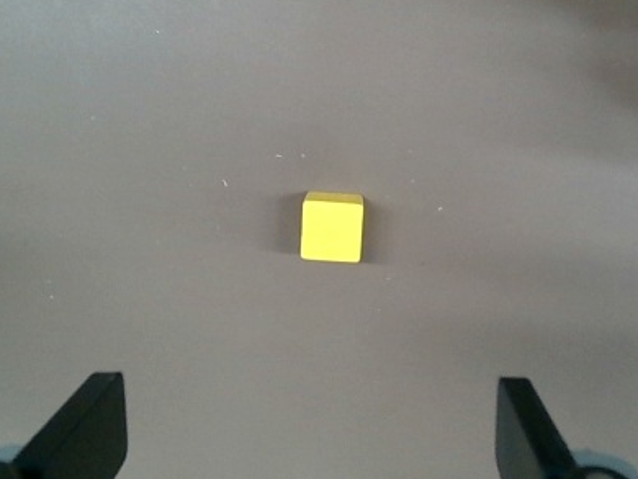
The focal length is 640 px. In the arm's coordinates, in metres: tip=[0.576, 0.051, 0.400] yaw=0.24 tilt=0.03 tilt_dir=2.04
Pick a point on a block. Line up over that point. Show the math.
Block: at (334, 229)
Spot straight below the gripper: (345, 188)
Error right in the picture ≈ -0.009 m
Error up in the picture ≈ -0.027 m
Picture right, in the arm's axes = (cos(yaw), sin(yaw)) = (cos(0.24), sin(0.24)) = (0.971, 0.238)
Picture up, in the arm's axes = (-sin(yaw), cos(yaw)) = (-0.238, 0.971)
Move = error right × picture right + error up × picture up = -0.009 × (0.971, 0.238) + (-0.027) × (-0.238, 0.971) = (-0.002, -0.028) m
Target = tip + move = (0.576, 0.051) + (-0.002, -0.028) = (0.574, 0.023) m
Length of the move = √((-0.002)² + (-0.028)²) = 0.028 m
Lined up before moving (within 0.02 m)? 0.028 ≥ 0.02, so no
